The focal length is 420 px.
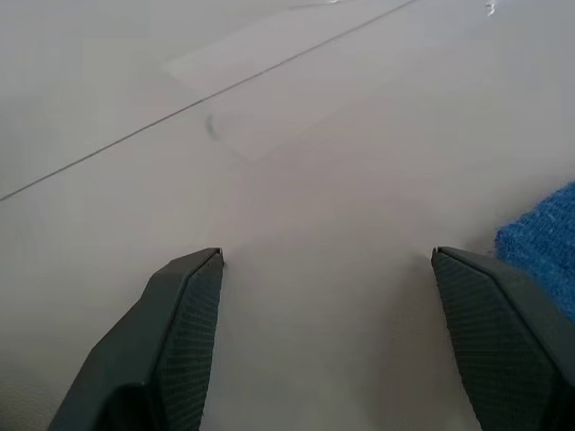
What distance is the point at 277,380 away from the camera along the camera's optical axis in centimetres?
8.8

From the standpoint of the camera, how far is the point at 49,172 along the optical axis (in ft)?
0.39

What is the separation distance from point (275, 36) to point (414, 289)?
0.10 meters

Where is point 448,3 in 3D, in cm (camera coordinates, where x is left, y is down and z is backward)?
(-6.4, -8.5, -16.8)

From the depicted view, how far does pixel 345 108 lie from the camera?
13.5cm

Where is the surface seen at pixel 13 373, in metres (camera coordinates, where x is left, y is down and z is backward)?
(0.055, 0.032, -0.082)

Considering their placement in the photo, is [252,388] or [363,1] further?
[363,1]

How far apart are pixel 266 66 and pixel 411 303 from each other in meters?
0.09

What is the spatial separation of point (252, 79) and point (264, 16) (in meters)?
0.04

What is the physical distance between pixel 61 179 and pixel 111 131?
0.064ft

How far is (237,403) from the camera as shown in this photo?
8.5cm

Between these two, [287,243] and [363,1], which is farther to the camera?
[363,1]

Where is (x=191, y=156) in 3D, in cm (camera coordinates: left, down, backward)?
(2.8, -1.7, -12.4)

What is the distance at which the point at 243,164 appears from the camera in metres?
0.12

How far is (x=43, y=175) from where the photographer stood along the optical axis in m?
0.12

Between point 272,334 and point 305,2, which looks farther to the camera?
point 305,2

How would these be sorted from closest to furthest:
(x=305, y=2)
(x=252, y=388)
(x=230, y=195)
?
(x=252, y=388)
(x=230, y=195)
(x=305, y=2)

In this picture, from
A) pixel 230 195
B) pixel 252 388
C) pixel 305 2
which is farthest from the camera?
pixel 305 2

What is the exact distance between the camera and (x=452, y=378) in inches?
3.49

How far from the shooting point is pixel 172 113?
12.8 centimetres

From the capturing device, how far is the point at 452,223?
0.359ft

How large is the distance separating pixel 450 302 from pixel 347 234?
0.103 feet

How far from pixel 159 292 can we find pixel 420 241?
67 mm
